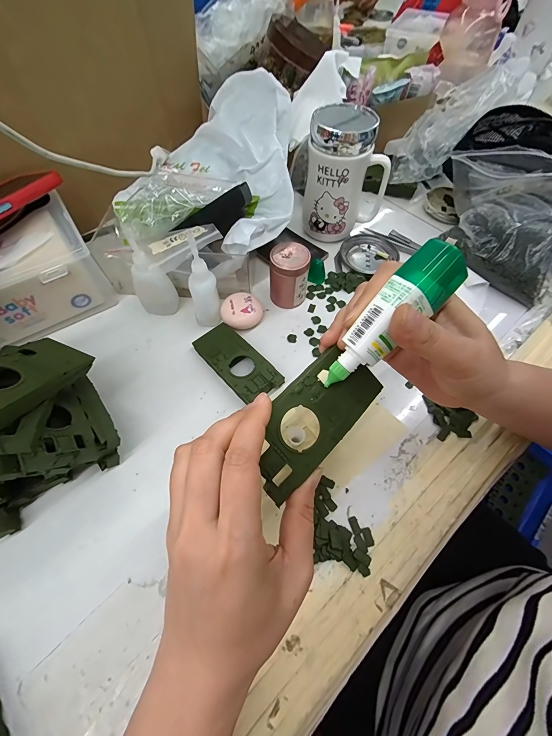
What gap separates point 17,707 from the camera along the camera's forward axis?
21.0 centimetres

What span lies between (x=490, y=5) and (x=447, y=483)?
811 millimetres

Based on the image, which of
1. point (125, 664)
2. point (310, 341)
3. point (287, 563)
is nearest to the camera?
point (287, 563)

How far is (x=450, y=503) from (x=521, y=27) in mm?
1115

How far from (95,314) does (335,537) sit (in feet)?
1.18

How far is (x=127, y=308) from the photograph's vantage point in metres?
0.37

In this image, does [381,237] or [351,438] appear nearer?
[351,438]

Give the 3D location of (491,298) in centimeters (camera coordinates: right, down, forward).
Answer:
(28.0, -9.1, 39.8)

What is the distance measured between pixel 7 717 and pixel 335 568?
24.4cm

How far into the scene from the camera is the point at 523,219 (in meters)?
0.37

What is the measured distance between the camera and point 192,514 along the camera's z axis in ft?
0.48

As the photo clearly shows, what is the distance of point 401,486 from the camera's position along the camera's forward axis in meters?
0.28

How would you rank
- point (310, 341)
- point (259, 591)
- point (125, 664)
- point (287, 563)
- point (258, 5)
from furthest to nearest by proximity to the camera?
point (258, 5) → point (310, 341) → point (125, 664) → point (287, 563) → point (259, 591)

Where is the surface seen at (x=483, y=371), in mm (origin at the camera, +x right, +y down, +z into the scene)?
(122, 2, 180)

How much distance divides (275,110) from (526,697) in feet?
1.83

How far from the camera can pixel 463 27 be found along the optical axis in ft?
2.02

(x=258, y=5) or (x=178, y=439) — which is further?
(x=258, y=5)

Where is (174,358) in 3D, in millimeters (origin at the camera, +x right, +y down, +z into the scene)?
(-116, -11, 348)

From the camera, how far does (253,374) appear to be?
0.31 m

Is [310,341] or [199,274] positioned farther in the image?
[310,341]

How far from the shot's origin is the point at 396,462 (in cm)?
29.1

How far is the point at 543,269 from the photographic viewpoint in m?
0.37

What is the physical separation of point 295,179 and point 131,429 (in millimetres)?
444
